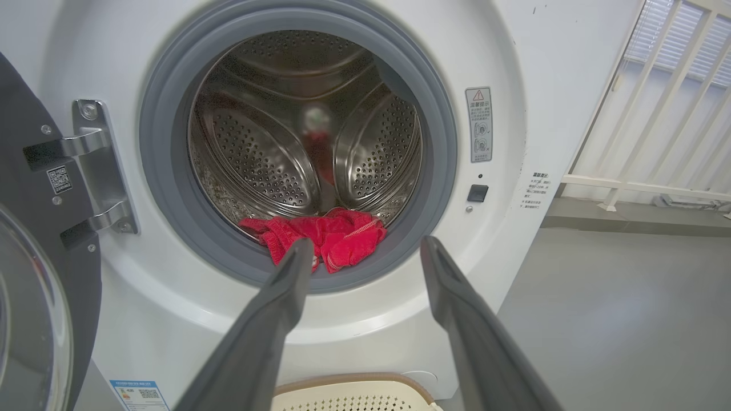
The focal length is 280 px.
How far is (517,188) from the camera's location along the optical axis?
33.1 cm

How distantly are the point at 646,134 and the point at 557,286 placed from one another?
1126 millimetres

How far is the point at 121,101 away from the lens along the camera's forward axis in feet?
0.81

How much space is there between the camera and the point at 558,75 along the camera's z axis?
27.2 centimetres

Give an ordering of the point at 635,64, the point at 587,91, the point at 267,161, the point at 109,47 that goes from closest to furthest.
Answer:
the point at 109,47 → the point at 587,91 → the point at 267,161 → the point at 635,64

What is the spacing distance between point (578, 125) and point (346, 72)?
429 millimetres

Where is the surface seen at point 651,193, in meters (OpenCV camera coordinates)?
(1.753, -0.175, 1.637)

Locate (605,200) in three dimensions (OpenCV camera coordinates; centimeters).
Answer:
(142.9, -12.8, 162.3)

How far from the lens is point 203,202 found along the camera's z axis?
362 mm

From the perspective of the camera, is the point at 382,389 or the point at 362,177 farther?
the point at 362,177

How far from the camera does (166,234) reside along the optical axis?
317 millimetres

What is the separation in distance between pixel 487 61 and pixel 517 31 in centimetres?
3.4

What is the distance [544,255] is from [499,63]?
1155mm

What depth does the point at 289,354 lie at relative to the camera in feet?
1.37

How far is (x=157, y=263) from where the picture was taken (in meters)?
0.33

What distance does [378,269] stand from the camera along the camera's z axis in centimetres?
38.2

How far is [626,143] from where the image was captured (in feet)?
4.84

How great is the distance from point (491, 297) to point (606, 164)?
1.67 meters

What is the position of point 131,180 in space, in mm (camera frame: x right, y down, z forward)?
(-247, -43, 281)

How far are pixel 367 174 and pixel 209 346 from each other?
0.48m

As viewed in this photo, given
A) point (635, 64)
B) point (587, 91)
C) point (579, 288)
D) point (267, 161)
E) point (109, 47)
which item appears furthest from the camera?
point (635, 64)

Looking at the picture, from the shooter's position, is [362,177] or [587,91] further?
[362,177]
